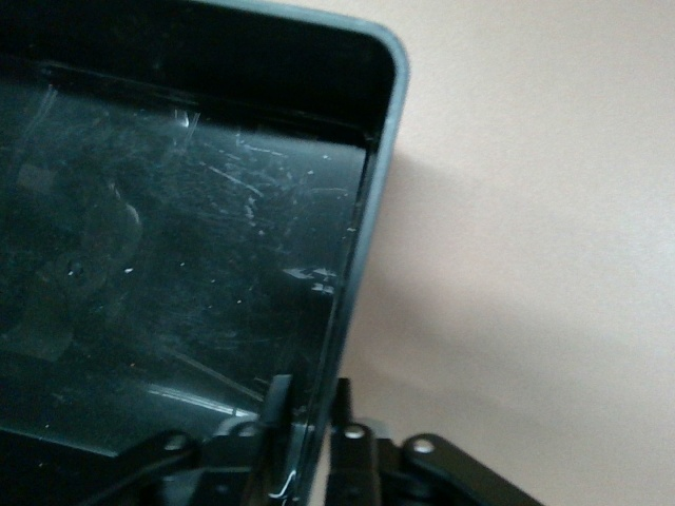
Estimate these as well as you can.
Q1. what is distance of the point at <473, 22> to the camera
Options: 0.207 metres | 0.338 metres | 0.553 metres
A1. 0.207 metres

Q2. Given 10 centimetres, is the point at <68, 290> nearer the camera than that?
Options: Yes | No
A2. No

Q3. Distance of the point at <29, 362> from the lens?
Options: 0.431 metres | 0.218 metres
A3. 0.218 metres

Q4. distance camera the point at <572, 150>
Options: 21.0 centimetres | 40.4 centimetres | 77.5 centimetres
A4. 21.0 centimetres

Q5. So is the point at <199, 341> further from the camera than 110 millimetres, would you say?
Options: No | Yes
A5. Yes

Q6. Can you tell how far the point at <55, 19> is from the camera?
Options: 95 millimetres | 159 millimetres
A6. 159 millimetres

